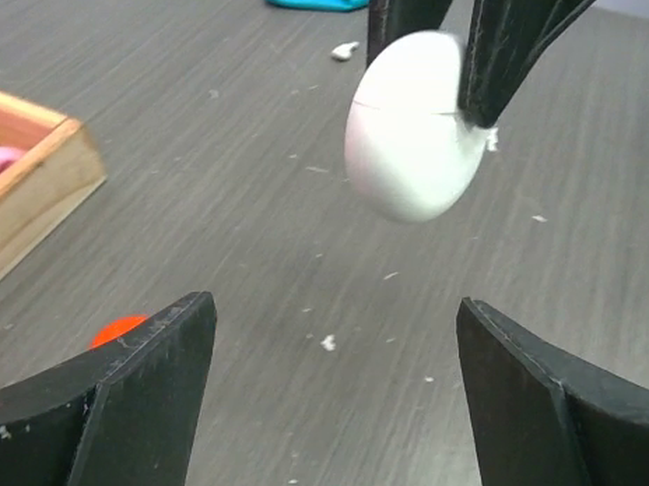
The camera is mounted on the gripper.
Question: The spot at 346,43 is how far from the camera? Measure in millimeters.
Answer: 545 mm, roughly.

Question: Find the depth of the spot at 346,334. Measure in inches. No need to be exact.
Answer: 13 in from the camera.

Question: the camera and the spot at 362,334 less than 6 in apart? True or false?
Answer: false

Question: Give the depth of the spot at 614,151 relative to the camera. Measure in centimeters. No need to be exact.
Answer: Close to 44 cm.

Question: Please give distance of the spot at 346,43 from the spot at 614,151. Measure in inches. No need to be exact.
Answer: approx 11 in

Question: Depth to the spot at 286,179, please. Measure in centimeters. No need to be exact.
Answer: The camera is 42 cm from the spot at 286,179.

